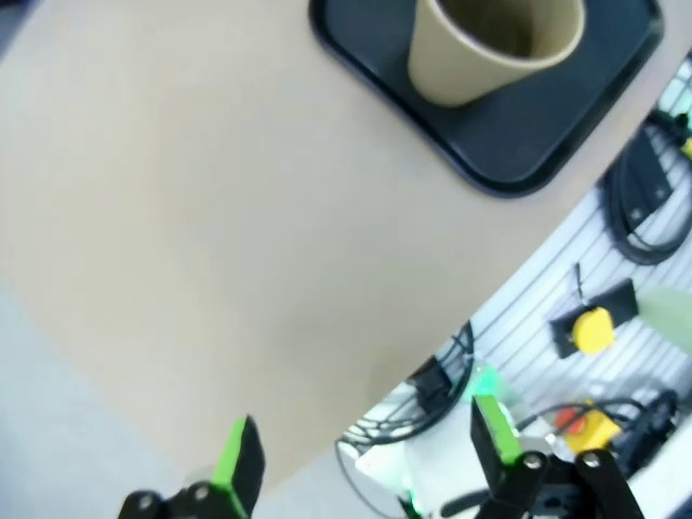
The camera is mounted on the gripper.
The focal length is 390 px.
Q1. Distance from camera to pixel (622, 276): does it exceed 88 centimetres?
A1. No

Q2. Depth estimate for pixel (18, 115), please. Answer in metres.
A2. It's roughly 0.312 metres from the lens.

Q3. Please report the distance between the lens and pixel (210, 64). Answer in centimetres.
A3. Its depth is about 30.3 centimetres.

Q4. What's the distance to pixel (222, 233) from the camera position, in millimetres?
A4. Depth: 334 millimetres.

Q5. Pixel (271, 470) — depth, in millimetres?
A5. The depth is 386 millimetres.

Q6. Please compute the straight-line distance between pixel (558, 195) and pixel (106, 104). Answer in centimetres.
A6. 43.4 centimetres or so.

